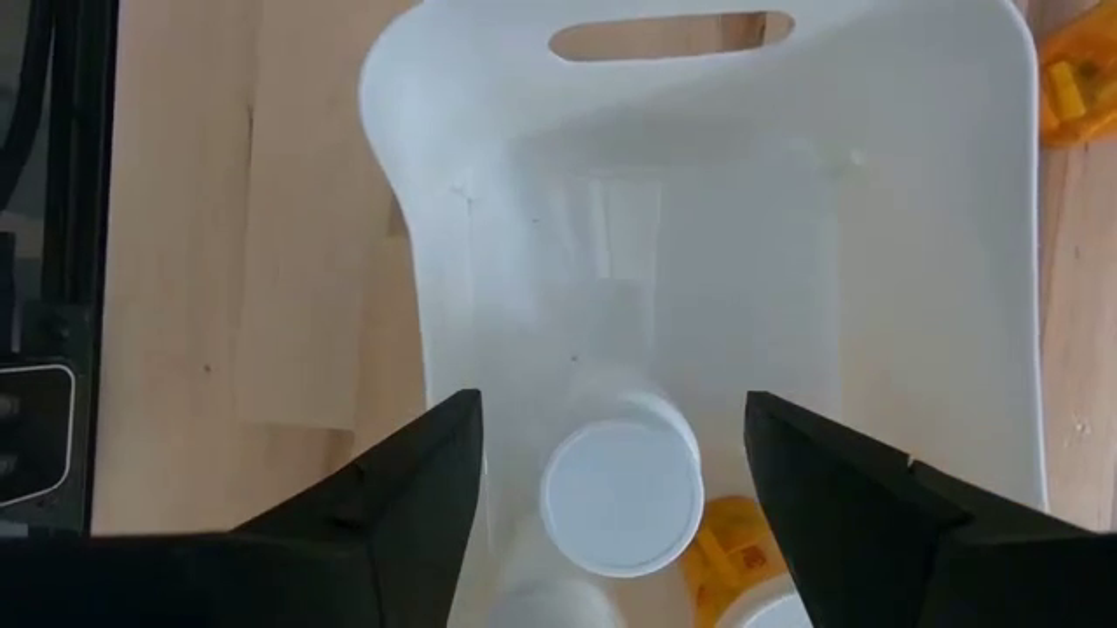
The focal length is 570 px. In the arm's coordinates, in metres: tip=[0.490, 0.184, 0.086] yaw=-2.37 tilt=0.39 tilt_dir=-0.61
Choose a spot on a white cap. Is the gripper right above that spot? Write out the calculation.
White cap: pixel (622, 489)
Where the gripper would land: (621, 405)
Gap right in the picture ≈ 0.000 m
Gap up in the picture ≈ -0.017 m
Picture right, in the arm's axes = (cos(yaw), sin(yaw)) = (cos(-2.37), sin(-2.37)) = (-0.717, -0.697)
Picture up, in the arm's axes = (-sin(yaw), cos(yaw)) = (0.697, -0.717)
Move = gap right × picture right + gap up × picture up = 0.000 × (-0.717, -0.697) + (-0.017) × (0.697, -0.717) = (-0.012, 0.012) m
New position = tip + move = (0.490, 0.184) + (-0.012, 0.012) = (0.478, 0.196) m
Distance to move = √((-0.012)² + 0.012²) = 0.017 m
Lined up (within 0.02 m)? 0.017 < 0.02, so yes
